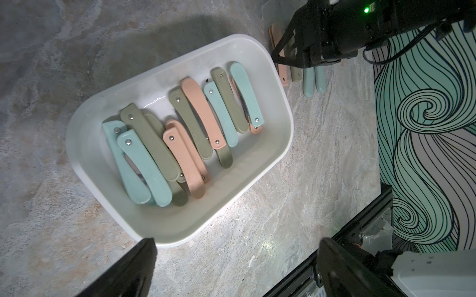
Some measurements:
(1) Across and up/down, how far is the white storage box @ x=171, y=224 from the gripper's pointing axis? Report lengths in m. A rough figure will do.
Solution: 0.08 m to the left, 0.08 m down.
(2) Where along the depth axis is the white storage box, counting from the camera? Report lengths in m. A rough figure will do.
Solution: 0.21 m.
